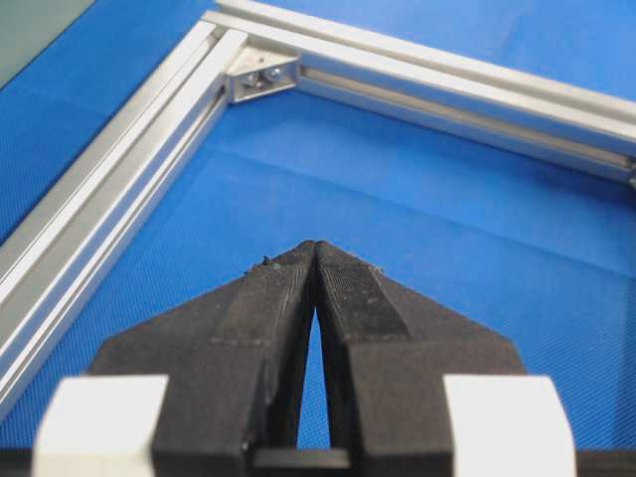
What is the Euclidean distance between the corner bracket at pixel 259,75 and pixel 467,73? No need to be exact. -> roughly 11 cm
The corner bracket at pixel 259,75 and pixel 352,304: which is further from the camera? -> the corner bracket at pixel 259,75
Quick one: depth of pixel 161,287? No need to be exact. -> roughly 26 cm
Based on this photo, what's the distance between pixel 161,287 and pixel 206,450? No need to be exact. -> roughly 21 cm
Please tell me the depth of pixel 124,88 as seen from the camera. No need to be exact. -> roughly 34 cm
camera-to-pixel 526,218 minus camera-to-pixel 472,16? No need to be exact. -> roughly -11 cm
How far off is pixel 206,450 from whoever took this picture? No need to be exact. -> roughly 6 cm
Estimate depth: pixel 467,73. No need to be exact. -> roughly 31 cm
